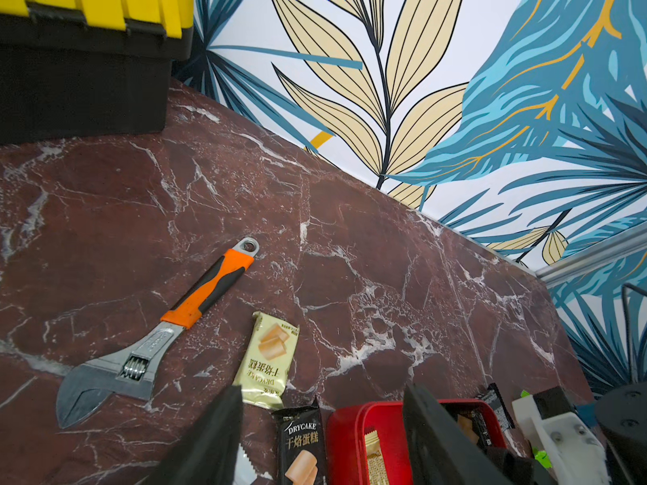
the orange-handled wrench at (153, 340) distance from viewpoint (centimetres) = 22.5
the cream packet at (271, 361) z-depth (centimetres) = 25.6
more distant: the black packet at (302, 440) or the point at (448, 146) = point at (448, 146)
